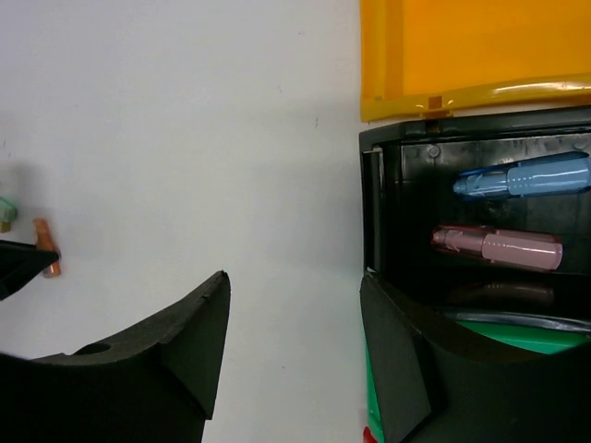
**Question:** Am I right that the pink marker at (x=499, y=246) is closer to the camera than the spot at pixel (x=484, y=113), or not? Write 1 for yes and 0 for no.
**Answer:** 0

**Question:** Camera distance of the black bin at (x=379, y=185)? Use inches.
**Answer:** 10.1 in.

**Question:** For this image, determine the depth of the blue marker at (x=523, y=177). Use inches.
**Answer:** 9.5 in.

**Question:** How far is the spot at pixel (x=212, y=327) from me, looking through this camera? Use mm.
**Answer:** 115 mm.

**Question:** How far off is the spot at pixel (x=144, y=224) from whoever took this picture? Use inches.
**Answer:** 16.5 in.

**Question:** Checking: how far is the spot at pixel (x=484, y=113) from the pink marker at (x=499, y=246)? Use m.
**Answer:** 0.104 m.

